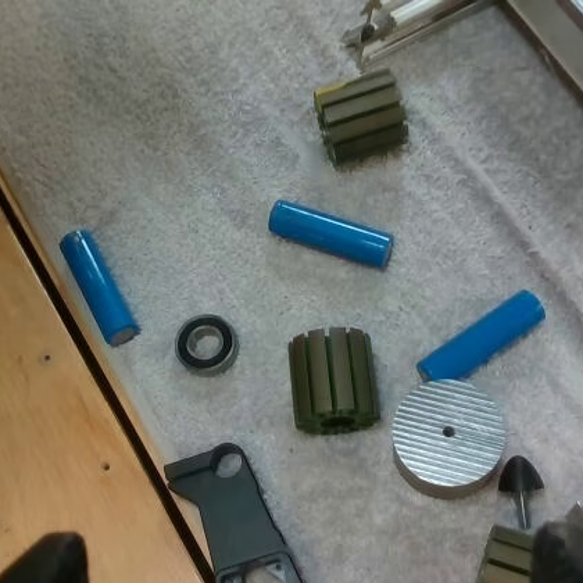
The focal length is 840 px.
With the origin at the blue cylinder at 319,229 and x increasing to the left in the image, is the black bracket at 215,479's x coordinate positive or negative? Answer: Positive
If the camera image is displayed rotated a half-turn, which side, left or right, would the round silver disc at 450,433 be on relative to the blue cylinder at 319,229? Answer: Left
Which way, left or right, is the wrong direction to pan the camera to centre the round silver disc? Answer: Left
